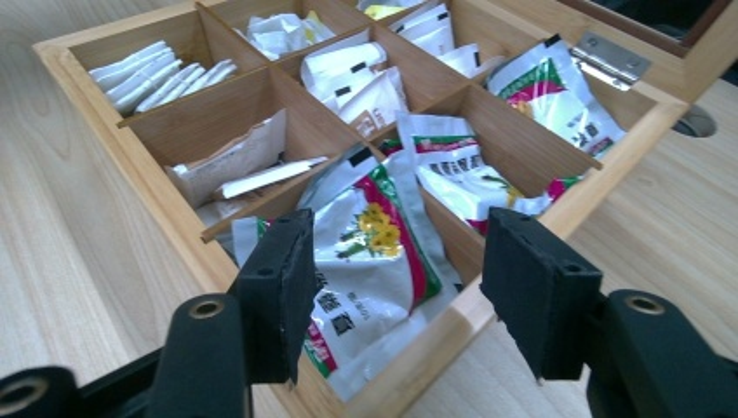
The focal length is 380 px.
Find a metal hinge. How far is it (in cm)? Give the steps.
Pixel: (606, 60)
Endpoints: (577, 46), (639, 77)
Apparent size = √((639 - 577)² + (77 - 46)²) = 69 px
Real size ≈ 3.6 cm
Depth = focal length × real size / apparent size = 380 × 3.6 / 69 = 19.8 cm
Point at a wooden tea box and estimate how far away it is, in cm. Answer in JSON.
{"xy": [173, 134], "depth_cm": 16.9}
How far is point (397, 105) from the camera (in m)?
0.210
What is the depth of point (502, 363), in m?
0.181
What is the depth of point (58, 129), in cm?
24.9
